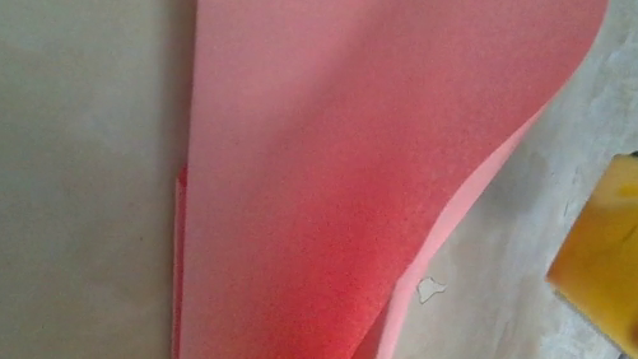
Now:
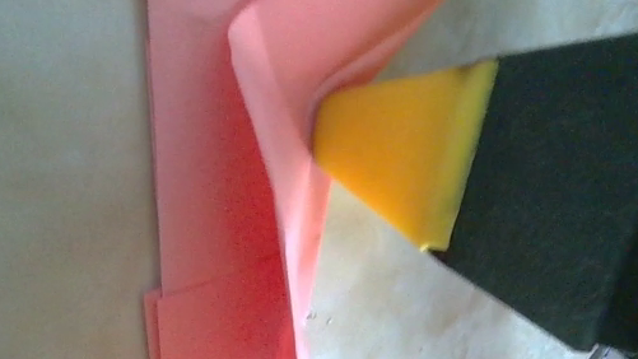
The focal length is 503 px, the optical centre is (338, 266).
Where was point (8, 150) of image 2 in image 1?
out of view
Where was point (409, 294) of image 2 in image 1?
out of view
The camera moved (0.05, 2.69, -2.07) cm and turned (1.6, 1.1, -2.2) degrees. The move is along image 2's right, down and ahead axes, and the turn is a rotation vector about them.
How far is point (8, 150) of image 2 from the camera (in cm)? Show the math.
Match in image 1: out of view, so can't triangulate
Depth by eye ≈ 6.7 cm
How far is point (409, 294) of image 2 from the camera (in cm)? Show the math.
Match in image 1: out of view, so can't triangulate
Depth by eye ≈ 17.0 cm
